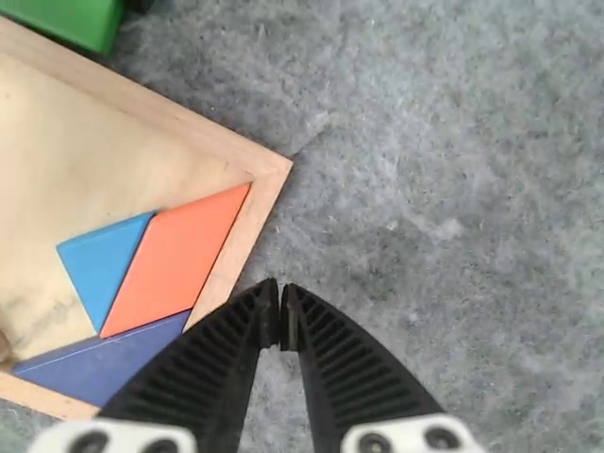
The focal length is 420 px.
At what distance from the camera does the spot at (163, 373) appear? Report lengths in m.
about 0.090m
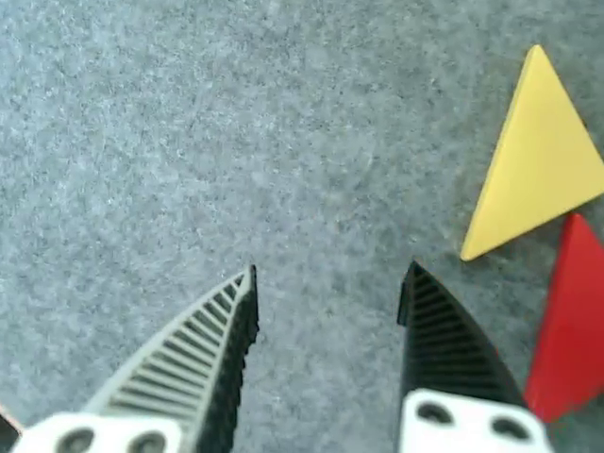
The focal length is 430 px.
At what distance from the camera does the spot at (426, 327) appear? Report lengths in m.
about 0.101m
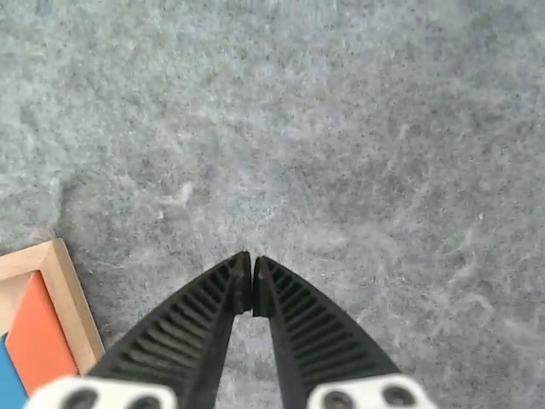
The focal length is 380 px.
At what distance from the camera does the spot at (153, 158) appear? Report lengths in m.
about 0.174m
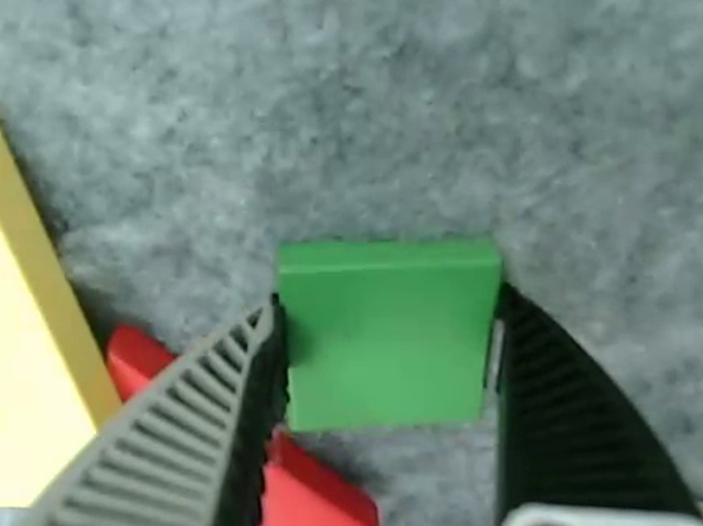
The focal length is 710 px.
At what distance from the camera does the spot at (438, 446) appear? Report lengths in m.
about 0.137m
